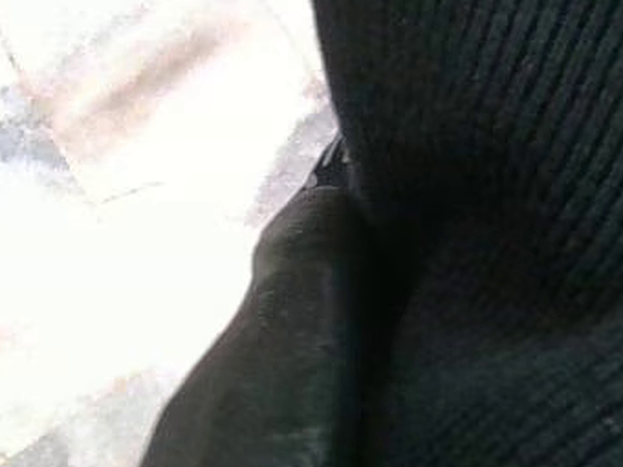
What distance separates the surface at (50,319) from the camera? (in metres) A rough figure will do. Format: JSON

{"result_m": 0.81}

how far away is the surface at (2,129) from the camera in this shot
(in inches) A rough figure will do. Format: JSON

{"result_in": 35}

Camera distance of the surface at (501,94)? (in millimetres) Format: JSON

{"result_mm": 58}

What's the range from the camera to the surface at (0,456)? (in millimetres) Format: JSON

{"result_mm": 751}

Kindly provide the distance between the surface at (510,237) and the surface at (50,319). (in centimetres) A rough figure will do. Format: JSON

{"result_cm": 80}

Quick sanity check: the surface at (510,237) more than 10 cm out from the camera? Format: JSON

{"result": false}

